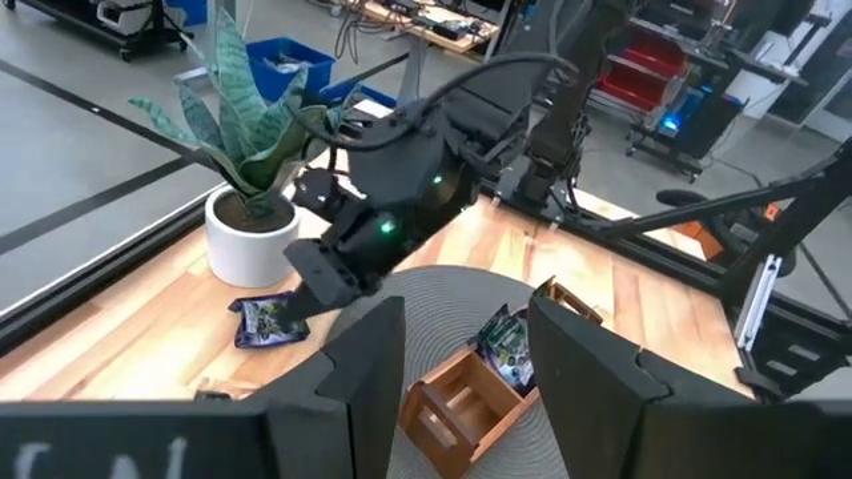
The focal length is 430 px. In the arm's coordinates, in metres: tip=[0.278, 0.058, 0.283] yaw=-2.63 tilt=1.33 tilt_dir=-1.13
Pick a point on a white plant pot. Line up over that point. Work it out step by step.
White plant pot: pixel (253, 240)
Spot straight below the gripper: below the image
Gap right in the image ≈ -0.131 m
Gap up in the image ≈ 0.271 m
Image right, in the arm's axes = (cos(yaw), sin(yaw)) = (cos(-2.63), sin(-2.63)) = (-0.872, -0.490)
Image up, in the arm's axes = (-sin(yaw), cos(yaw)) = (0.490, -0.872)
Move = gap right · image right + gap up · image up = -0.131 · (-0.872, -0.490) + 0.271 · (0.490, -0.872) = (0.247, -0.172) m
Target = tip + move = (0.278, 0.058) + (0.247, -0.172) = (0.525, -0.114) m
Distance to move = √(0.247² + (-0.172)²) = 0.301 m
Lined up already (within 0.02 m)? 0.301 ≥ 0.02, so no
